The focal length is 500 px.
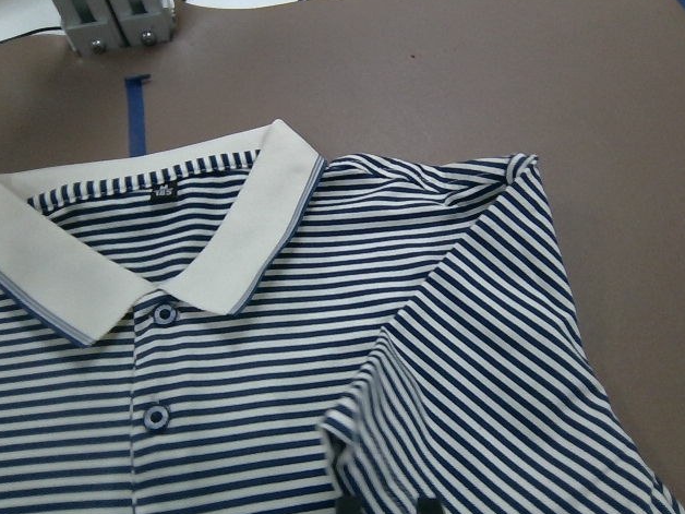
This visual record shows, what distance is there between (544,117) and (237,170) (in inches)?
7.65

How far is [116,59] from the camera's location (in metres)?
0.342

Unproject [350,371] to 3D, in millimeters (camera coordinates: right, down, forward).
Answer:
(4, 54, 238)

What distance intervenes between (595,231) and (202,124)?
0.240 metres

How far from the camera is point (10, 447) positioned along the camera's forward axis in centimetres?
22.1

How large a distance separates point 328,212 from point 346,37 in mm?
149

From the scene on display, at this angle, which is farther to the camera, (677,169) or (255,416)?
(677,169)

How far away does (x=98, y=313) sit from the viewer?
0.245 meters

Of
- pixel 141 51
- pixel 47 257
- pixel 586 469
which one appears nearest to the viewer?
pixel 586 469

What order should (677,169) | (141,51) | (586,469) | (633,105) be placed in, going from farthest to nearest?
1. (141,51)
2. (633,105)
3. (677,169)
4. (586,469)

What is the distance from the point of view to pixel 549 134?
31.0 centimetres

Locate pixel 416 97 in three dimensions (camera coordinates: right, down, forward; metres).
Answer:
(0.048, -0.103, 0.326)

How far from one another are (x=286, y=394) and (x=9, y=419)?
0.124m

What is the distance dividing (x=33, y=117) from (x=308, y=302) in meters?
0.219

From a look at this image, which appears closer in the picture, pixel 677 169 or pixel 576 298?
pixel 576 298

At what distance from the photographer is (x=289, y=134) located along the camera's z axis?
0.974ft

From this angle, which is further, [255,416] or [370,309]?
[370,309]

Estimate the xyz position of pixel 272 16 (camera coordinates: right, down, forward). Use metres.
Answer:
(-0.051, -0.174, 0.364)

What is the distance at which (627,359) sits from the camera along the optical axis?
24.2 cm

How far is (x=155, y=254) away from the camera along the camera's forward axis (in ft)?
0.884

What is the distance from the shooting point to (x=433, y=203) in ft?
0.924

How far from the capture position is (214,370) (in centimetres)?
23.9

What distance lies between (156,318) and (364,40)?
0.235 metres
